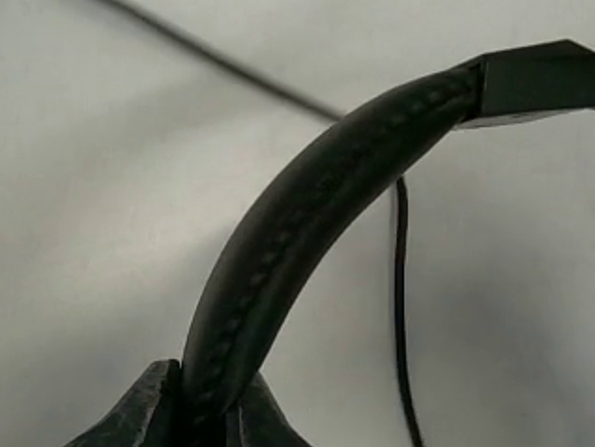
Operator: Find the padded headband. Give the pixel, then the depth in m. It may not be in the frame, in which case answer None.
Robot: (304, 210), 0.123 metres
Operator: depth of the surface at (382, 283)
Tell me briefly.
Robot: The camera is 0.252 metres from the surface at (382, 283).
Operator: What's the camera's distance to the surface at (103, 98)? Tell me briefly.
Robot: It's about 0.236 metres away.
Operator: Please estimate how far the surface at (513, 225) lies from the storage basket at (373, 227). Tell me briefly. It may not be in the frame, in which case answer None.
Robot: None
